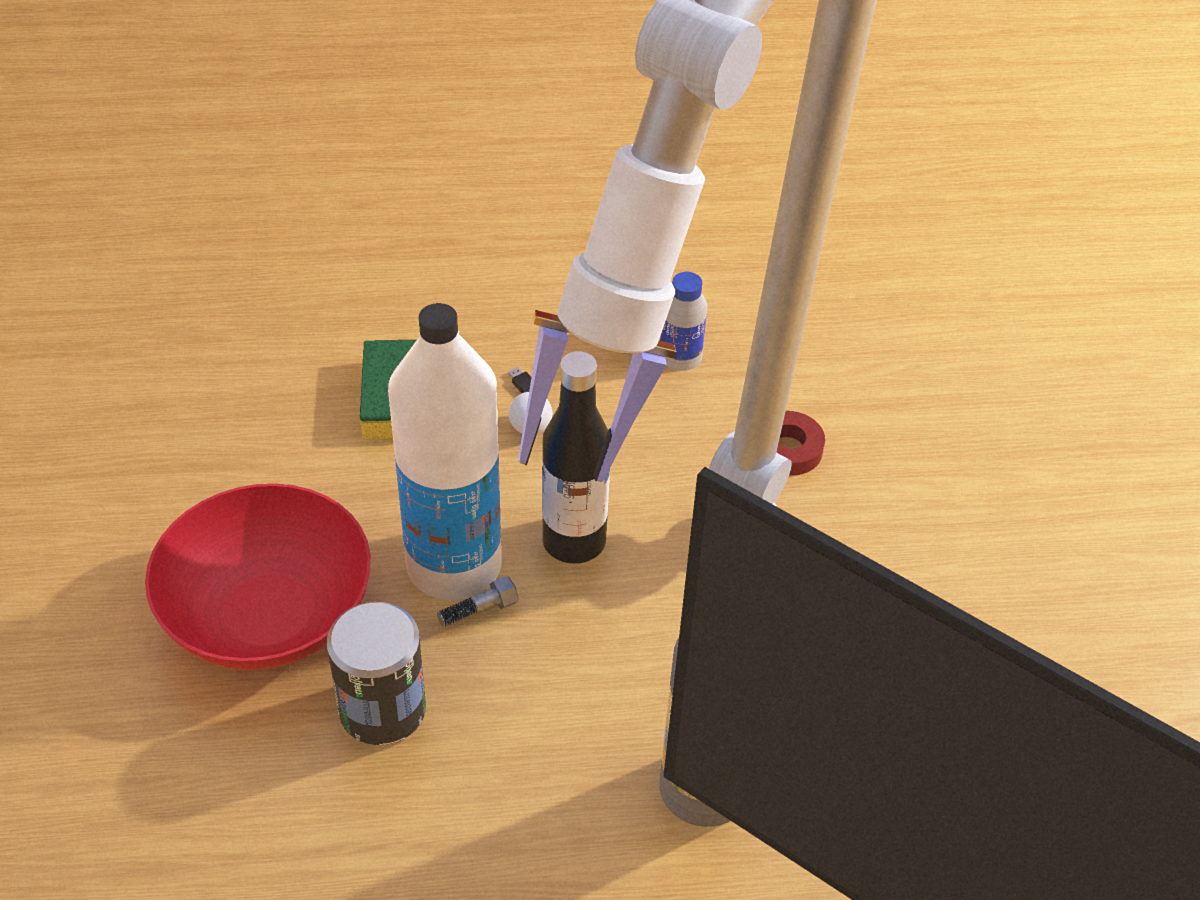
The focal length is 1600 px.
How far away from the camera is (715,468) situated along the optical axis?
1.42 meters

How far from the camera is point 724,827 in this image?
1301 mm

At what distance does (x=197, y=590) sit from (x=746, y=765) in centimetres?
56.9

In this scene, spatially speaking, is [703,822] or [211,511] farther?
[211,511]

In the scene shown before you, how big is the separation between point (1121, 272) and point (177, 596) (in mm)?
1065

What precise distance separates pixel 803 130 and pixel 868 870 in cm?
52.9

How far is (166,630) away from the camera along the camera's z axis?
1.34 meters

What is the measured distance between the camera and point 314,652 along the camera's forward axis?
135.7cm

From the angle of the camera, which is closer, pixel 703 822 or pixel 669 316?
pixel 703 822

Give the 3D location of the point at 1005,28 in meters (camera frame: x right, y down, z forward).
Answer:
(0.527, -0.548, 2.079)

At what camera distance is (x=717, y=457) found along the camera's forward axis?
1.42 m

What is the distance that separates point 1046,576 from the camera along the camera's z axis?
1482 millimetres

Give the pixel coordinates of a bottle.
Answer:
(447, 460)

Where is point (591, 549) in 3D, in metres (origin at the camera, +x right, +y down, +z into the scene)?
(-0.008, 0.091, 1.468)

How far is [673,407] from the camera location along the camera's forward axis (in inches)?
63.46

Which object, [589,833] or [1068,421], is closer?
[589,833]

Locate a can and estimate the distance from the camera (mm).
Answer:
[377,672], 1262 mm

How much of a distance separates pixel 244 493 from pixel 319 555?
3.45 inches

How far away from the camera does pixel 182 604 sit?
4.615 ft
